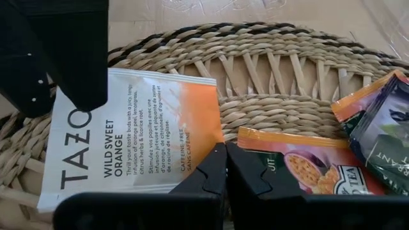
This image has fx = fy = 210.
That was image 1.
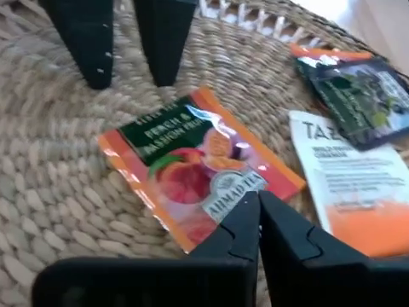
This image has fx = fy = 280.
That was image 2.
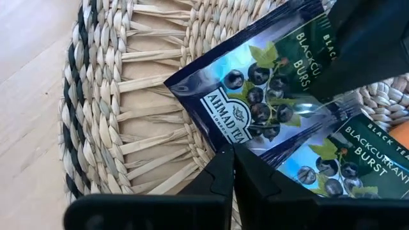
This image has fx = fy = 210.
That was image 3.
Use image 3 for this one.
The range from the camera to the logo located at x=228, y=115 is 10.0 cm.
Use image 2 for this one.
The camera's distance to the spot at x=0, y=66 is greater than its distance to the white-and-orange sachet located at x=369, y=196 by 3.1 cm.
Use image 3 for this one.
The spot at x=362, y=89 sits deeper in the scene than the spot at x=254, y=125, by 2.2 cm.
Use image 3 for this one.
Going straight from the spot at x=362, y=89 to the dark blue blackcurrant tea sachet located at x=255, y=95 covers 7.6 cm.
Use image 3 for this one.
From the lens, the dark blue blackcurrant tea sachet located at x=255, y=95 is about 9.9 cm away.
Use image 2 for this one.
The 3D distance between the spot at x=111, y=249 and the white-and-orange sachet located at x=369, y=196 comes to 11.6 cm.
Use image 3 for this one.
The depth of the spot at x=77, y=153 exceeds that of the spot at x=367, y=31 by 2.6 cm.
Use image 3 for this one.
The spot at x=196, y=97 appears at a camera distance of 9.9 cm.
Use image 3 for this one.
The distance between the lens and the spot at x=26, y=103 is 10.9 cm.
